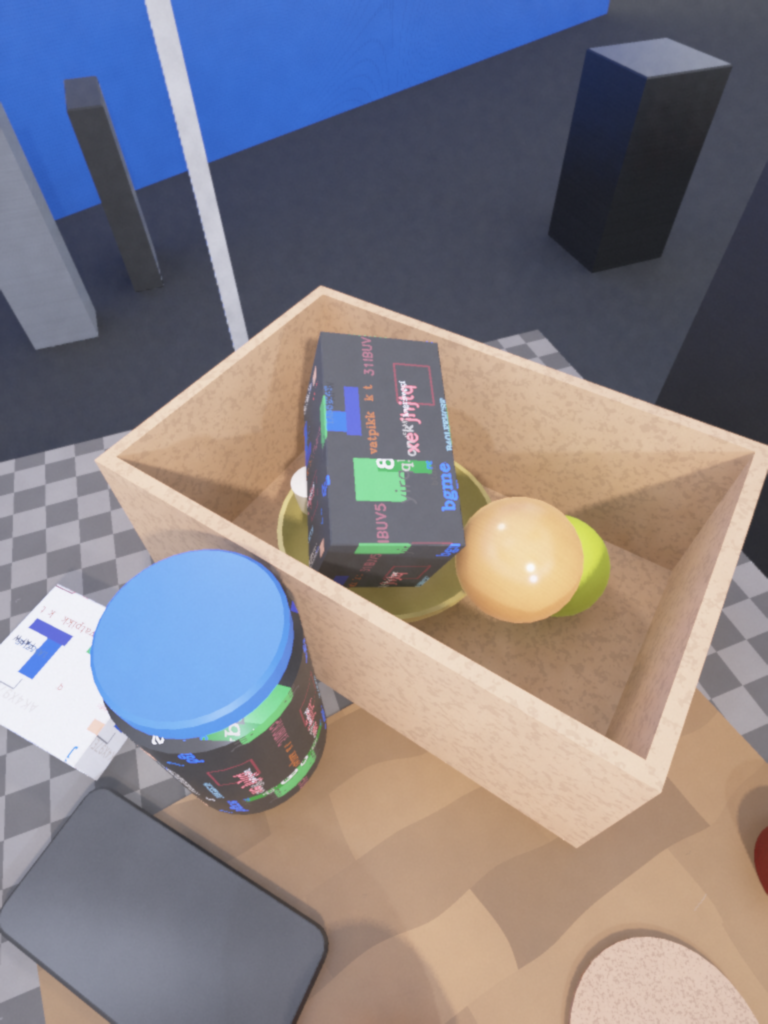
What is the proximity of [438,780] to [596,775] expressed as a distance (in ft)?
0.39

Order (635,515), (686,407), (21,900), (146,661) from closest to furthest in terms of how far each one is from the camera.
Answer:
(146,661), (21,900), (635,515), (686,407)

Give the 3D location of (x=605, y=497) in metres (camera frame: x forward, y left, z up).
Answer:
(0.386, -0.147, 0.010)

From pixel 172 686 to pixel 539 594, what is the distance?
168 mm

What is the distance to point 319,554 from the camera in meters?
0.31

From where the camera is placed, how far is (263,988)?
0.26m

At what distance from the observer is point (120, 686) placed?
21.4 centimetres

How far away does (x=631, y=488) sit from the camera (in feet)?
1.21

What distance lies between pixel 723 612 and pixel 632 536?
0.07m

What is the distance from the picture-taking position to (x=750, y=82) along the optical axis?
2913 millimetres

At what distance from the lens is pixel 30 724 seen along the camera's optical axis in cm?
31.2

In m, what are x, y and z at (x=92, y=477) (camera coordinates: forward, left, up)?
(0.463, 0.233, 0.028)

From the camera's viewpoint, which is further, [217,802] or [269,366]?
[269,366]

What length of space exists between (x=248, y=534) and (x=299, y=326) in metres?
0.18

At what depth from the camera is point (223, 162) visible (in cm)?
239.1

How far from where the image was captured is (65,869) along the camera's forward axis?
11.37 inches

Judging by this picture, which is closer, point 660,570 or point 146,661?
point 146,661
